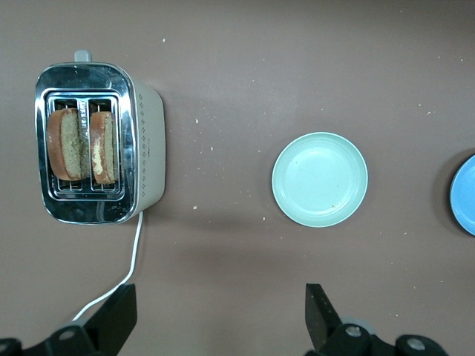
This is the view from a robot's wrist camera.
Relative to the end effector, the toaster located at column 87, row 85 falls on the left.
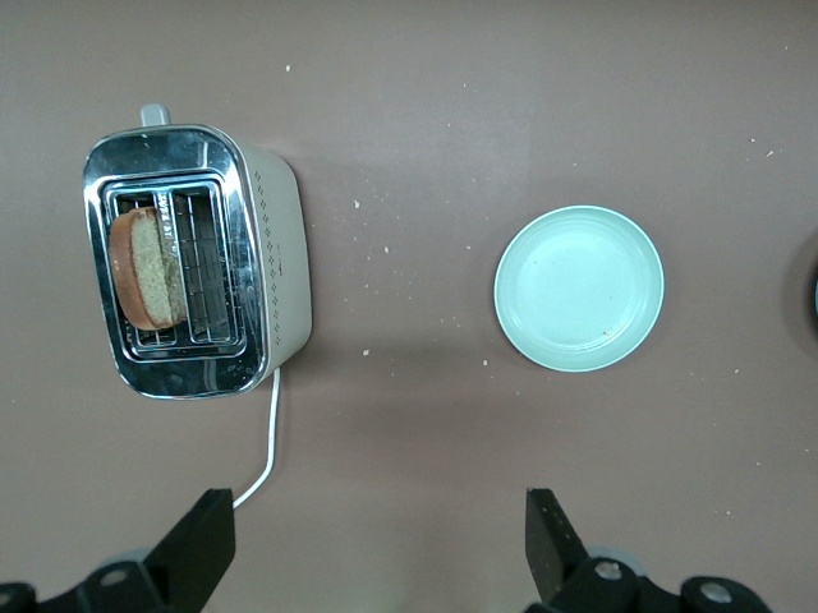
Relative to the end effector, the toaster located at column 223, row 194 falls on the left.
